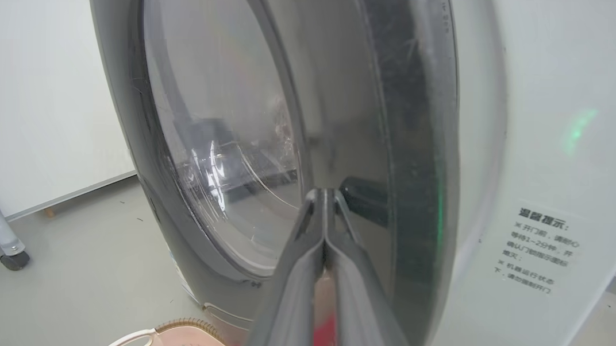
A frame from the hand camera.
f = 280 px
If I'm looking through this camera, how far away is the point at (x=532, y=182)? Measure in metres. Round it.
0.13 metres
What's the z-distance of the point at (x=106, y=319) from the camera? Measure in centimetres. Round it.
59 centimetres
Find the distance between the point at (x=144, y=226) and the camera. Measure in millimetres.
939 millimetres
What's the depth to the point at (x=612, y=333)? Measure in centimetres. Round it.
46 centimetres
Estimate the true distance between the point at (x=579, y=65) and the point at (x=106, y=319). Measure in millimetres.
821 millimetres
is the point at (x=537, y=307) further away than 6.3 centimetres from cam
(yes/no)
yes
